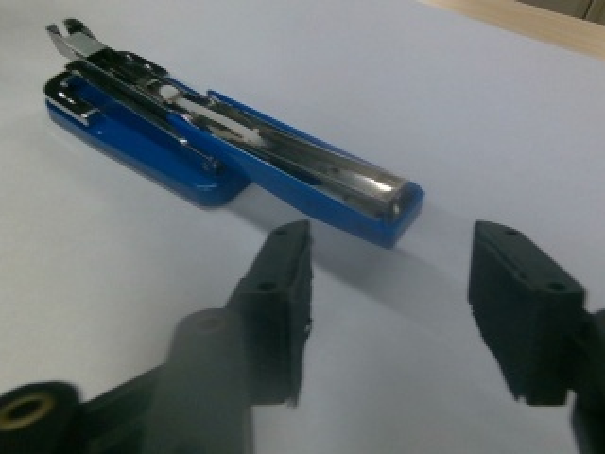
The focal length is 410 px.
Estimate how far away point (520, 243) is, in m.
0.088
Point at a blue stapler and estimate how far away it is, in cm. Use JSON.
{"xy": [201, 142], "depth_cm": 17.6}
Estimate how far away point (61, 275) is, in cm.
16.2
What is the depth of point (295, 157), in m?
0.156
